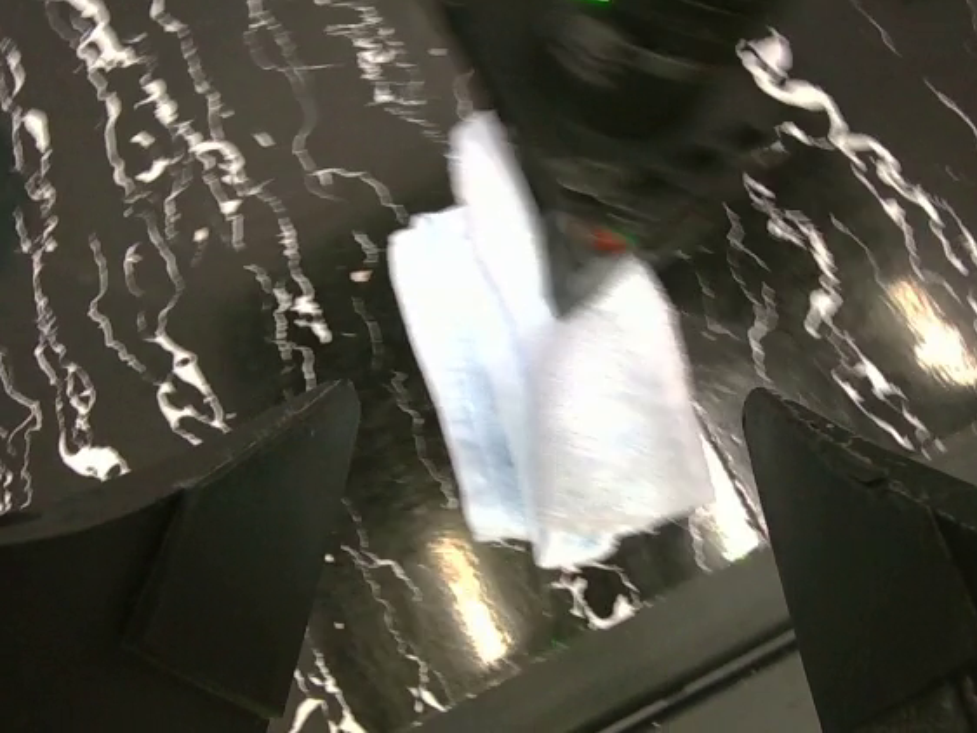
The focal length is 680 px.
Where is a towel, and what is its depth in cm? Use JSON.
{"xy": [565, 412], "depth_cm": 27.7}
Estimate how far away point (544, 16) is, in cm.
17.6
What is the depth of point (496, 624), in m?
0.29
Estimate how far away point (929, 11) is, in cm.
33.4
